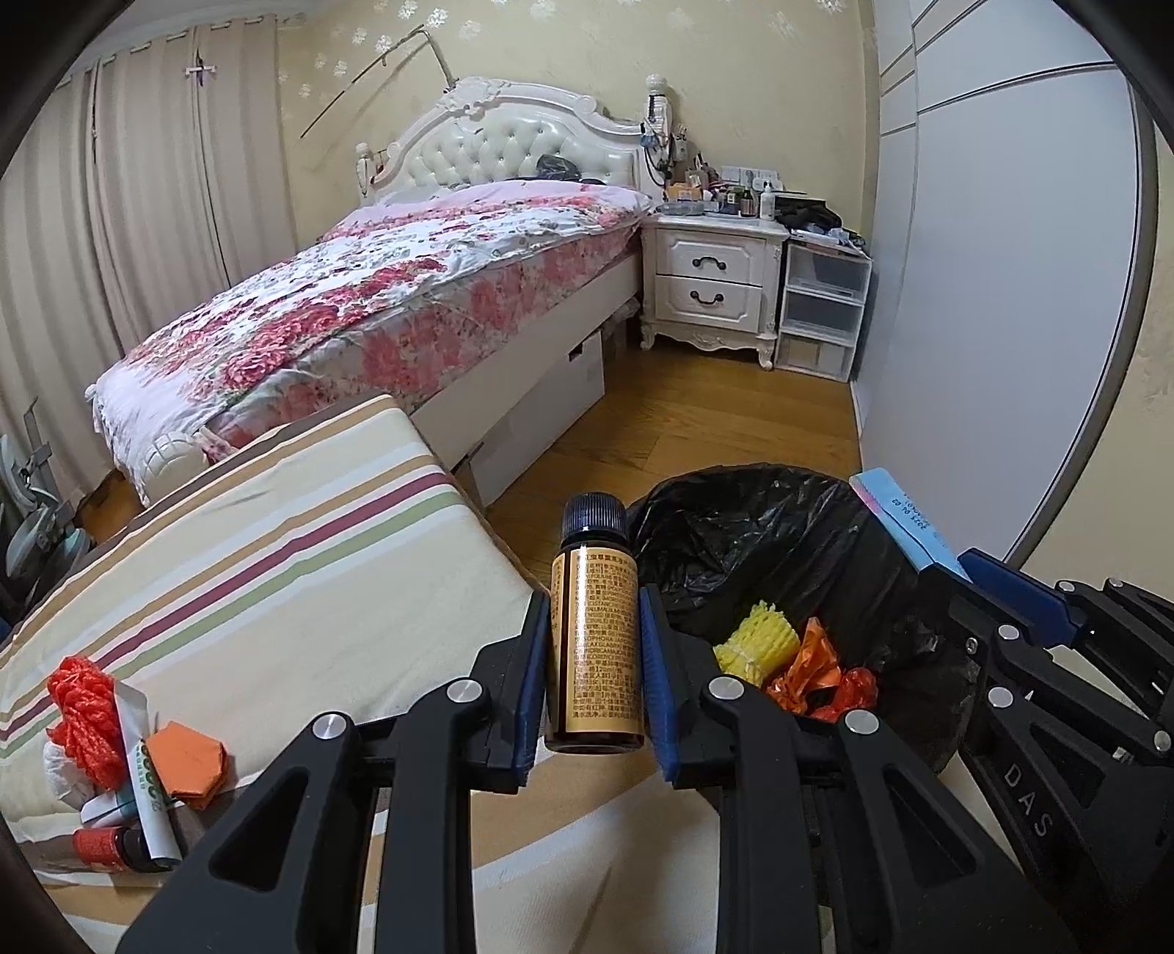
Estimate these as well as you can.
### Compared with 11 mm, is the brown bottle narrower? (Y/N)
N

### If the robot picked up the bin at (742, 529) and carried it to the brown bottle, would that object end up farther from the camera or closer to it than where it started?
closer

